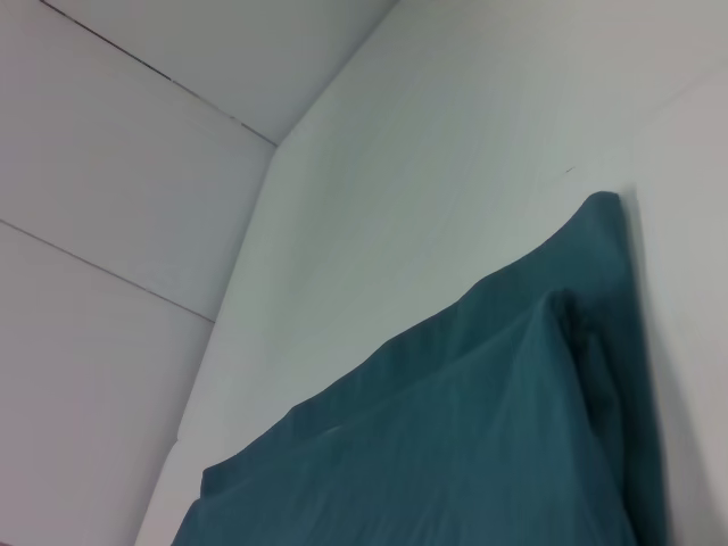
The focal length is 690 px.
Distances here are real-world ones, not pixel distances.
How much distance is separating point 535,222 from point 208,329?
29.51 inches

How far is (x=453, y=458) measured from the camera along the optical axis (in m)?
0.388

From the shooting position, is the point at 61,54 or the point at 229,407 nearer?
the point at 229,407

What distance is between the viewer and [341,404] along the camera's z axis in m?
0.544

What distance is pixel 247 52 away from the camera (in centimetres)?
114.5

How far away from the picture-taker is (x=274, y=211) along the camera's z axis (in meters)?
1.093

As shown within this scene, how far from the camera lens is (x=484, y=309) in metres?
0.444

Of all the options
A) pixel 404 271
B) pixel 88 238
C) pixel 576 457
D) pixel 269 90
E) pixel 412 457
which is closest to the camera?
pixel 576 457

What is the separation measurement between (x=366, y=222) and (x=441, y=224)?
0.167 metres

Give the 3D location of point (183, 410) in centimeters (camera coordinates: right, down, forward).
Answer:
(-27.2, 19.7, 100.7)

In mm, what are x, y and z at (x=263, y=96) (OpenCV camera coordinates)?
(-191, -317, 1224)

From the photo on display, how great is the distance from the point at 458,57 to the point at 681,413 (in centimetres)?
50.9

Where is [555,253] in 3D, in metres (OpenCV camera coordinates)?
(0.109, -0.013, 0.408)

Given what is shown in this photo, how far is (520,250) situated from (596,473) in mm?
180

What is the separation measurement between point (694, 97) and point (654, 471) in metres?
0.204

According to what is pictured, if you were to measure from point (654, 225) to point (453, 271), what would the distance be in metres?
0.176

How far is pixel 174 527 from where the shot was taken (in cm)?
77.4

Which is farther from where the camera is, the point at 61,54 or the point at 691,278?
the point at 61,54

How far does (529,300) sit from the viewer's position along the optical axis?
408mm

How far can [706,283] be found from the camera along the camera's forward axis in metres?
0.305

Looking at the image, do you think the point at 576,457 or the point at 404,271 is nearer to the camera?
the point at 576,457

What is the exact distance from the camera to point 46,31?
3.554 feet

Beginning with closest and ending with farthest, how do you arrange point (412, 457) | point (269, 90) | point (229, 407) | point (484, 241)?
point (412, 457), point (484, 241), point (229, 407), point (269, 90)
